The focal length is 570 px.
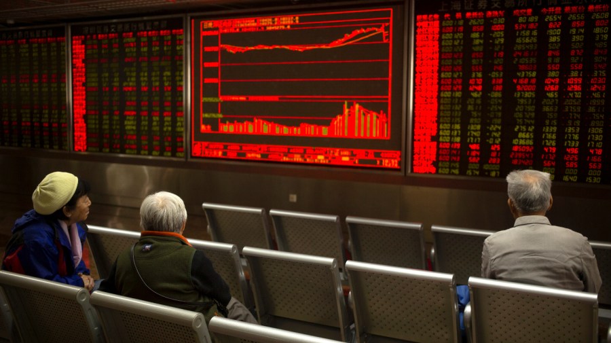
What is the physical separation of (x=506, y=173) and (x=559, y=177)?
0.43m

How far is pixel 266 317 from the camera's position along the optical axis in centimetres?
262

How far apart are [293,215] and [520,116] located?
250cm

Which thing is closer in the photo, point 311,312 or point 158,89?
point 311,312

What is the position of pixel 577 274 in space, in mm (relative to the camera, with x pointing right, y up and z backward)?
(1038, -394, -2182)

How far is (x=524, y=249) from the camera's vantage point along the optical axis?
2.21 m

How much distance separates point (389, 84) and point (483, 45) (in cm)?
92

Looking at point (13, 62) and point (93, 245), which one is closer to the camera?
point (93, 245)

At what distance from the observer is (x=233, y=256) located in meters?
2.49

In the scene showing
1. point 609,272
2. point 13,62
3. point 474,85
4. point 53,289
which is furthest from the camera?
point 13,62

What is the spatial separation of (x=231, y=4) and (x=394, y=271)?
472 cm

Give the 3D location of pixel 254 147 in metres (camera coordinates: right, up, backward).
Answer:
(-0.55, 0.27, -6.20)

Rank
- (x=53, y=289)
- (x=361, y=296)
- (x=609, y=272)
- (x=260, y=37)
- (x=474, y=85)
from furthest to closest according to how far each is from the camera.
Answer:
(x=260, y=37) > (x=474, y=85) > (x=609, y=272) > (x=361, y=296) > (x=53, y=289)

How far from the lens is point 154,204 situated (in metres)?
2.13

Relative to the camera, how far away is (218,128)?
641 centimetres

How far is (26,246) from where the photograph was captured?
2379 mm

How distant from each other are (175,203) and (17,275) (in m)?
0.59

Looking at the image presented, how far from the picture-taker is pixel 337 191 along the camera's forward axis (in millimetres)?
5734

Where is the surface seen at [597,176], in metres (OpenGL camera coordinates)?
(2.38, -0.04, -4.66)

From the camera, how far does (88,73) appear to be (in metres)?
7.30

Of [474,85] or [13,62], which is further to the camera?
[13,62]

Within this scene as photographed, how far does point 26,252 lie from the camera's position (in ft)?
7.79

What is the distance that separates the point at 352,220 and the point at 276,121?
293 centimetres
